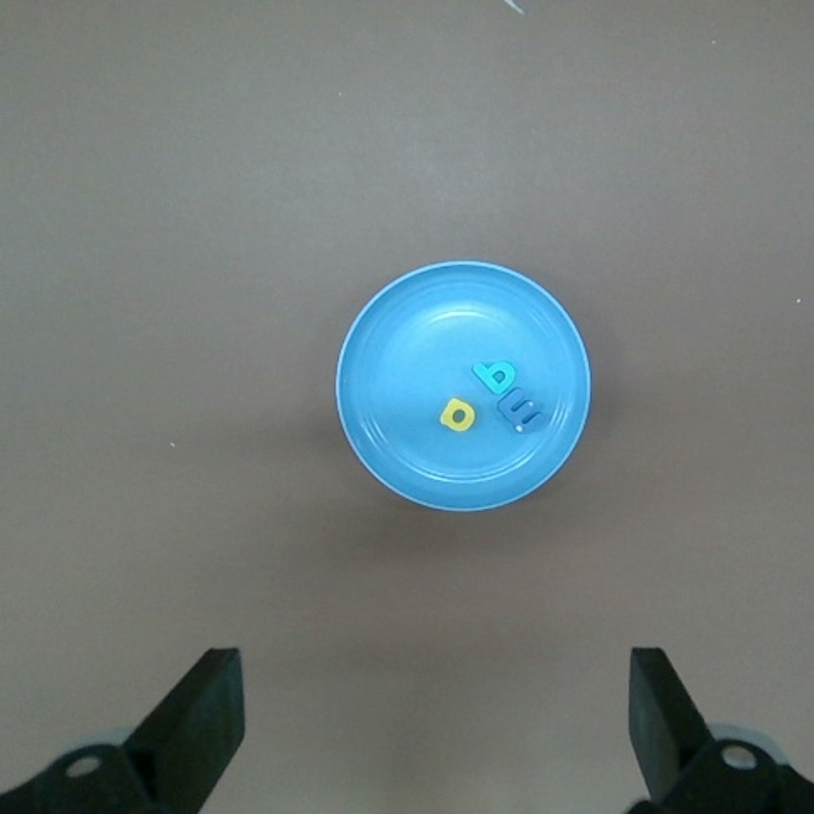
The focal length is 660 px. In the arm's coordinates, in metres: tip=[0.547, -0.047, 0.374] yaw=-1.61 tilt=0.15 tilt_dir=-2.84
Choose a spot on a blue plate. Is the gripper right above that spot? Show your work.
Blue plate: pixel (424, 331)
Spot straight below the gripper: (442, 384)
Gap right in the picture ≈ -0.013 m
Gap up in the picture ≈ 0.043 m
Picture right, in the arm's axes = (cos(yaw), sin(yaw)) = (cos(-1.61), sin(-1.61)) = (-0.039, -0.999)
Picture up, in the arm's axes = (-sin(yaw), cos(yaw)) = (0.999, -0.039)
Move = gap right × picture right + gap up × picture up = -0.013 × (-0.039, -0.999) + 0.043 × (0.999, -0.039) = (0.043, 0.011) m
Target = tip + move = (0.547, -0.047) + (0.043, 0.011) = (0.590, -0.036) m
Distance to move = √(0.043² + 0.011²) = 0.044 m
Lined up (within 0.02 m)? 0.044 ≥ 0.02, so no
